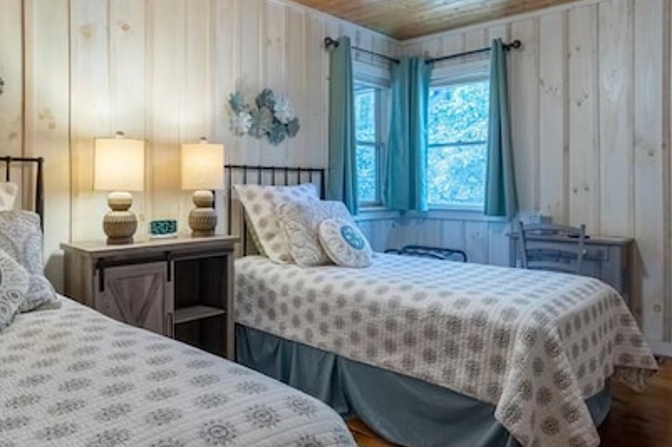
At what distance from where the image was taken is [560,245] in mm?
3603

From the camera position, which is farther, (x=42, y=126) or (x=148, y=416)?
(x=42, y=126)

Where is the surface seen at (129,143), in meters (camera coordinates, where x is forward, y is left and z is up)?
(2.62, 1.05, 0.41)

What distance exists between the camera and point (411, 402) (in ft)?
7.67

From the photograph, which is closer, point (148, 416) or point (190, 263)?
point (148, 416)

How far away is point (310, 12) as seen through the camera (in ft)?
12.9

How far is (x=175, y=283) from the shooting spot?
301 cm

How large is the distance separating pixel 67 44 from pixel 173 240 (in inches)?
45.5

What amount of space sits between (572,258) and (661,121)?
1095 mm

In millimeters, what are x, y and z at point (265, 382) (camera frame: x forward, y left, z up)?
(1226, 165, -371)

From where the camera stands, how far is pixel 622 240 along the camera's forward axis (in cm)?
355

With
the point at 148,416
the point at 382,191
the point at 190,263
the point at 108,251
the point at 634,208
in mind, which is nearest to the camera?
the point at 148,416

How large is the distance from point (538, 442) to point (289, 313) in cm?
133

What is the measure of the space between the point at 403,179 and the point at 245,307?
80.8 inches

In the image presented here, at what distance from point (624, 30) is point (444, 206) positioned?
187cm

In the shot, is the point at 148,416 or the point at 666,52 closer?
the point at 148,416

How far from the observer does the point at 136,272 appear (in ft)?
8.23

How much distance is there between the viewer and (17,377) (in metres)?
1.22

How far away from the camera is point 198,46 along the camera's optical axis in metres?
3.23

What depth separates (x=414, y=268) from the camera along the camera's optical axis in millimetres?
2881

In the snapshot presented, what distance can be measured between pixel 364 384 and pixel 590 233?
231 centimetres

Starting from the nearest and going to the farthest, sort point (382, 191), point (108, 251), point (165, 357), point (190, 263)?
point (165, 357) < point (108, 251) < point (190, 263) < point (382, 191)

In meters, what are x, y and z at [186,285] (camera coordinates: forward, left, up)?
(3.08, 0.89, -0.37)
